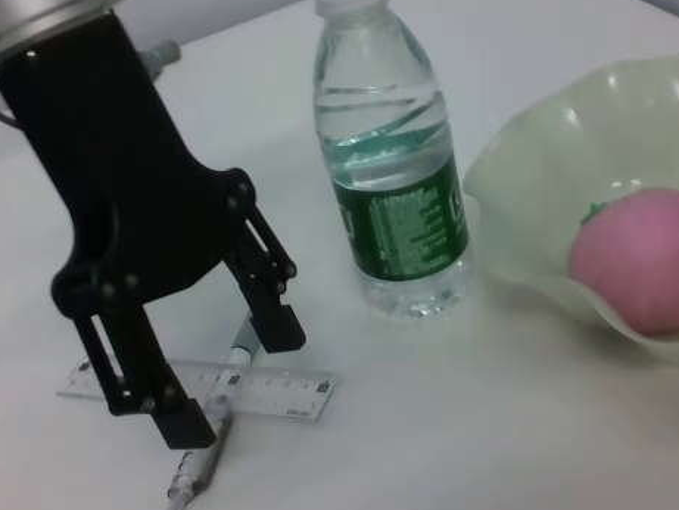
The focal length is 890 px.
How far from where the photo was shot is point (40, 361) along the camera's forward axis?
0.49m

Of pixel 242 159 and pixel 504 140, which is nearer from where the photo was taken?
pixel 504 140

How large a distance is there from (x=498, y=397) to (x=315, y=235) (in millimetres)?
169

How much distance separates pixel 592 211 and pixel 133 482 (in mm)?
238

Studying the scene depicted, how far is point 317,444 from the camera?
1.306ft

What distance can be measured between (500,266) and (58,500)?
0.22m

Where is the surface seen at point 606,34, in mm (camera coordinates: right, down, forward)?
(188, -155, 629)

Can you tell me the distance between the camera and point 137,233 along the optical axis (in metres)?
0.30

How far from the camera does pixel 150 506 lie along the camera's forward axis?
39.2cm

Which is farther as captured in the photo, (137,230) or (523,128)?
(523,128)

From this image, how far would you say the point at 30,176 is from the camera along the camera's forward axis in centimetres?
66.5

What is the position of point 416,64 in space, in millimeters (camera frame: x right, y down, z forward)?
(33, -82, 381)

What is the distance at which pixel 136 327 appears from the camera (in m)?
0.31

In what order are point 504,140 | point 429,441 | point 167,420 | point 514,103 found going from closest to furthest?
point 167,420 < point 429,441 < point 504,140 < point 514,103

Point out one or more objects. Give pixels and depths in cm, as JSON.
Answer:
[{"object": "pen", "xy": [201, 463], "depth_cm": 39.3}, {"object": "bottle", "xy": [392, 165], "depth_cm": 39.0}]

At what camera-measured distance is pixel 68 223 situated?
23.54 inches

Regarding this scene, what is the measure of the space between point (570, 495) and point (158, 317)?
0.807 ft

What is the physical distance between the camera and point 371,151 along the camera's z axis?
0.39m
